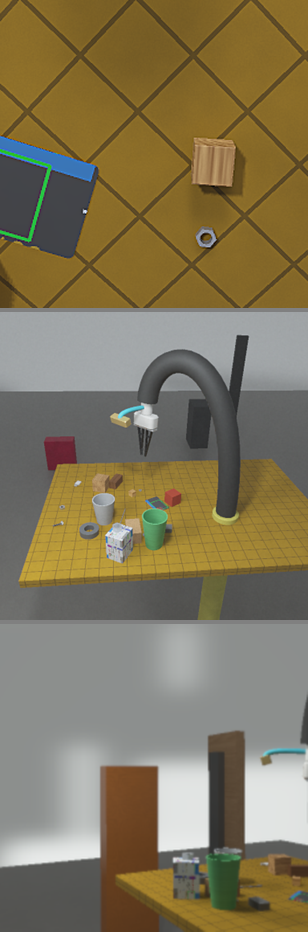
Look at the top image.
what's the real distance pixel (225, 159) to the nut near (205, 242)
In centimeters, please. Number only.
5
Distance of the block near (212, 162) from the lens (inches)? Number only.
12
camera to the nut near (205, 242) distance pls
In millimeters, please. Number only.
331
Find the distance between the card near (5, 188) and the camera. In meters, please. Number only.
0.33
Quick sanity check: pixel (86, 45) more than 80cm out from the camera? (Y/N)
N.
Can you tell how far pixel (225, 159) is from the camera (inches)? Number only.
12
